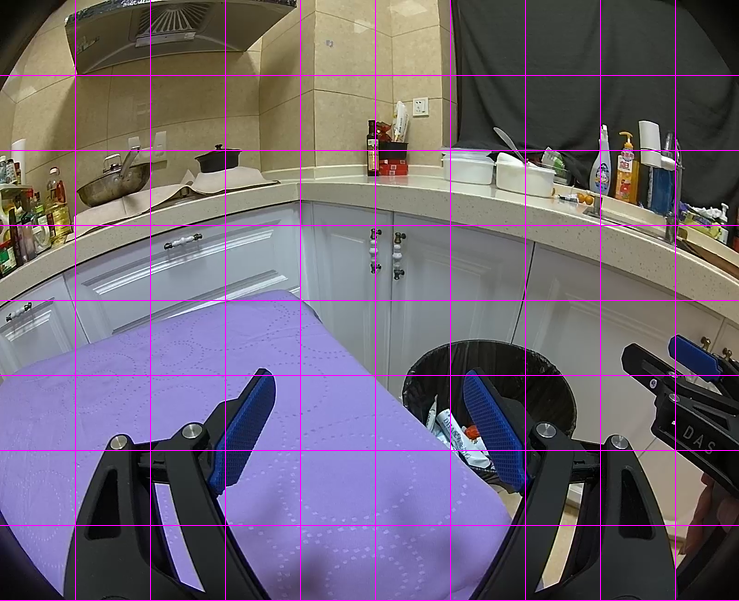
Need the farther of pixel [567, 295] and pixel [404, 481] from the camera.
pixel [567, 295]

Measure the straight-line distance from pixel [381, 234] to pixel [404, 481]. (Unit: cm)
60.1

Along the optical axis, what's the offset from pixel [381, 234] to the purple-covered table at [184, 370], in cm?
-40.2

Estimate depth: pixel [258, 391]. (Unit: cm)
9.7

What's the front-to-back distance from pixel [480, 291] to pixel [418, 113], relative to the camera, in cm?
48.2

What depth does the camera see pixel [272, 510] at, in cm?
17.0

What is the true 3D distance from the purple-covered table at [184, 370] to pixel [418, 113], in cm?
126.2

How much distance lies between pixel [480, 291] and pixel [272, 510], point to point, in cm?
54.0

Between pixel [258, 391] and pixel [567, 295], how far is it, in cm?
52.5

